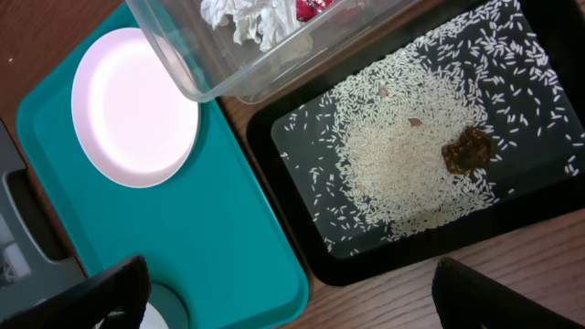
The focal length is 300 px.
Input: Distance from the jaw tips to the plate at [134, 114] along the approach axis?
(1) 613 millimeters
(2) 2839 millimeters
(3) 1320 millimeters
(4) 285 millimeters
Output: 4
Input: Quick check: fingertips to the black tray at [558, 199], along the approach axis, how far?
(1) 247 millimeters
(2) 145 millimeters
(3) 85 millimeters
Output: 2
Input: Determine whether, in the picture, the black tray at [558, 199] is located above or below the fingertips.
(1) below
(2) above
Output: 2
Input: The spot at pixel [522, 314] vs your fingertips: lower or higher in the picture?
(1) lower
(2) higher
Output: 1
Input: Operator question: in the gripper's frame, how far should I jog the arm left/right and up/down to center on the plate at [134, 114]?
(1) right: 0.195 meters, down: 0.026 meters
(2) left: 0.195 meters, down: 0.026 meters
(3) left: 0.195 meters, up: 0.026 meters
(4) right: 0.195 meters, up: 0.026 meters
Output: 2
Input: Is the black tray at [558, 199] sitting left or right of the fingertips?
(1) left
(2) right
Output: 2
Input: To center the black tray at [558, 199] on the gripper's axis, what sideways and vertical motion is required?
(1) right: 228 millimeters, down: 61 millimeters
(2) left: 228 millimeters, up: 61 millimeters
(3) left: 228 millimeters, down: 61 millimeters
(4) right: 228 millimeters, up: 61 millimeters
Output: 1
